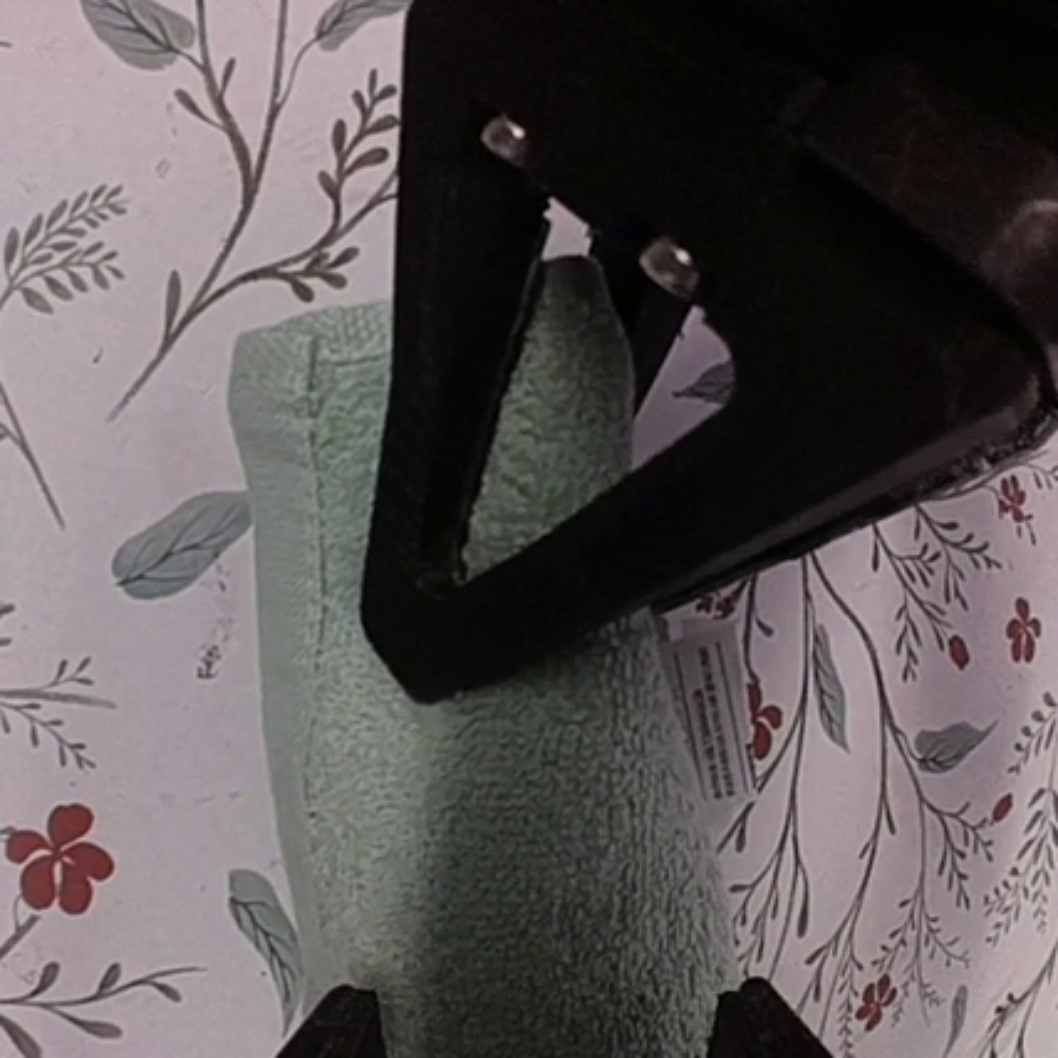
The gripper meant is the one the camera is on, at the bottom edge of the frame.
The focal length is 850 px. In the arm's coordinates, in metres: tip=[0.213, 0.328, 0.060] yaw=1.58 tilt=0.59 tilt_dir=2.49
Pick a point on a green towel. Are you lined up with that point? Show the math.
Green towel: pixel (501, 856)
Spot straight below the gripper: (542, 1015)
Offset right in the image: about -0.003 m
Offset up in the image: about 0.020 m
Image right, in the arm's axes = (cos(yaw), sin(yaw)) = (cos(1.58), sin(1.58)) = (-0.009, 1.000)
Image up, in the arm's axes = (-sin(yaw), cos(yaw)) = (-1.000, -0.009)
Move = offset right * image right + offset up * image up = -0.003 * (-0.009, 1.000) + 0.020 * (-1.000, -0.009) = (-0.020, -0.003) m
New position = tip + move = (0.213, 0.328) + (-0.020, -0.003) = (0.193, 0.325) m
Length of the move = sqrt((-0.020)^2 + (-0.003)^2) = 0.02022 m
Lined up (within 0.02 m)? 0.02022 >= 0.02, so no
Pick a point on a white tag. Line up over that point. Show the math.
White tag: pixel (707, 657)
Spot straight below the gripper: (542, 1015)
Offset right in the image: about 0.056 m
Offset up in the image: about 0.038 m
Image right, in the arm's axes = (cos(yaw), sin(yaw)) = (cos(1.58), sin(1.58)) = (-0.009, 1.000)
Image up, in the arm's axes = (-sin(yaw), cos(yaw)) = (-1.000, -0.009)
Move = offset right * image right + offset up * image up = 0.056 * (-0.009, 1.000) + 0.038 * (-1.000, -0.009) = (-0.039, 0.056) m
New position = tip + move = (0.213, 0.328) + (-0.039, 0.056) = (0.174, 0.384) m
Length of the move = sqrt((-0.039)^2 + 0.056^2) = 0.068 m
Lined up to begin with (within 0.02 m)? 0.068 >= 0.02, so no
